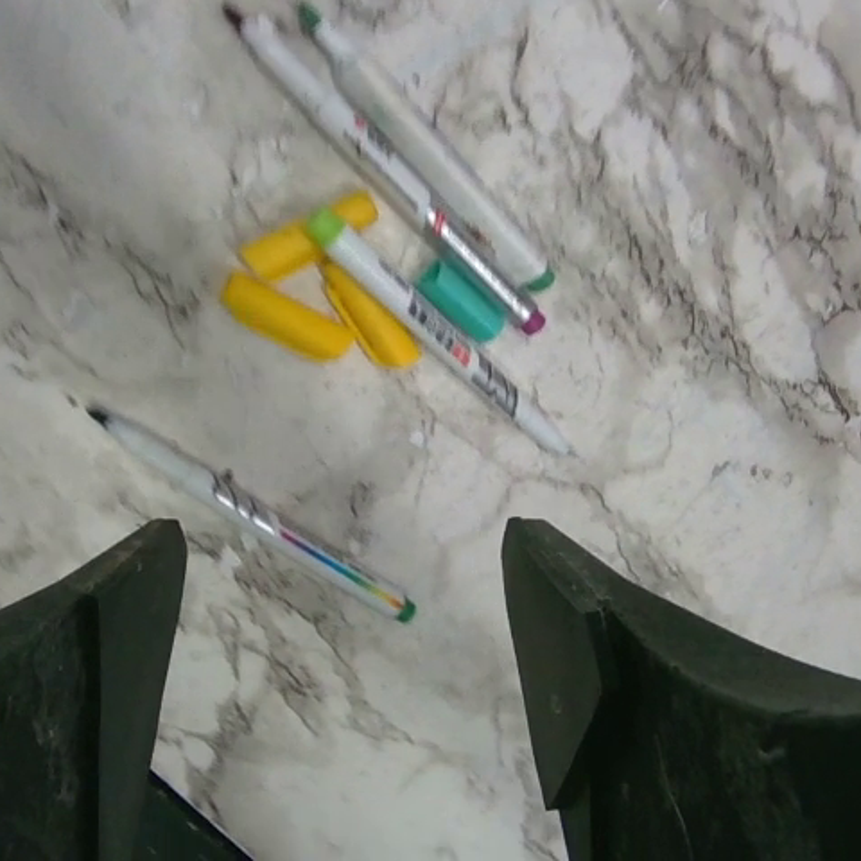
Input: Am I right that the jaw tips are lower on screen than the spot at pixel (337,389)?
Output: Yes.
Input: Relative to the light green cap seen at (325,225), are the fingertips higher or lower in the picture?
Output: Lower.
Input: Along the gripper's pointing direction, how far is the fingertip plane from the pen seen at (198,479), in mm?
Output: About 66 mm.
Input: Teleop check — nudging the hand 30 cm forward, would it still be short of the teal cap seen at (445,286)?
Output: No.
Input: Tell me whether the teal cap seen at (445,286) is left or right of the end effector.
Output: Right.
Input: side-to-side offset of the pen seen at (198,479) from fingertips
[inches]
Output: 2.0 in to the left.
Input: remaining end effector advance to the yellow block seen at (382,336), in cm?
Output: About 9.8 cm.
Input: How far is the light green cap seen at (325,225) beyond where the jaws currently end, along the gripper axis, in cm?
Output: About 10.3 cm.
